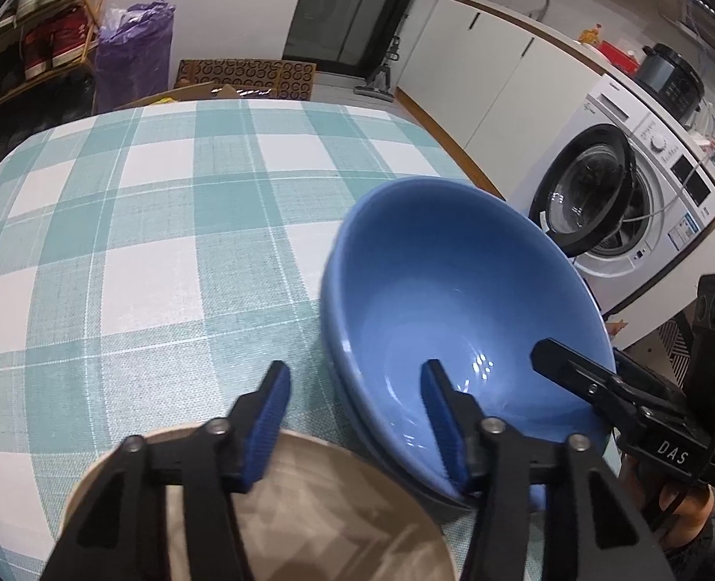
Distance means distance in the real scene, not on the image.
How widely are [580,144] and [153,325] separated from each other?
115.0cm

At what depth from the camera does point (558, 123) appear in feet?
2.868

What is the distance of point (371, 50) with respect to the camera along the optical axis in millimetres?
1441

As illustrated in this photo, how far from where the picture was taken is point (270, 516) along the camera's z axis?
4.70 inches

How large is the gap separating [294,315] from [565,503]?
18.5 centimetres

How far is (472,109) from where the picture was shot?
1.246 metres

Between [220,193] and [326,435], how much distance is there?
0.215m

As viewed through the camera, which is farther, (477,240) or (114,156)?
(114,156)

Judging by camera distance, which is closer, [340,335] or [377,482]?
[340,335]

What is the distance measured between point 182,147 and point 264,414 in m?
0.300

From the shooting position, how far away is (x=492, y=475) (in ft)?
0.188

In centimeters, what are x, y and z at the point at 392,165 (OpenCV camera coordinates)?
(4.4, -15.5, 35.3)

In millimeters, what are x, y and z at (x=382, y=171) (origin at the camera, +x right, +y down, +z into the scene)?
(30, -139, 337)

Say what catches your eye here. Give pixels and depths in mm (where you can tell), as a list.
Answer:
- table [161, 237]: 197 mm
- beige plate [309, 528]: 121 mm
- washing machine [646, 197]

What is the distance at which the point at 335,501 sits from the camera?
0.129m

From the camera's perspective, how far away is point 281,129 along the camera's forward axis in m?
0.326

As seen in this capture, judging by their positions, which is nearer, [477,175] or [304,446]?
[304,446]

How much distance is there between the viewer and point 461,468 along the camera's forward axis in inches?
2.65
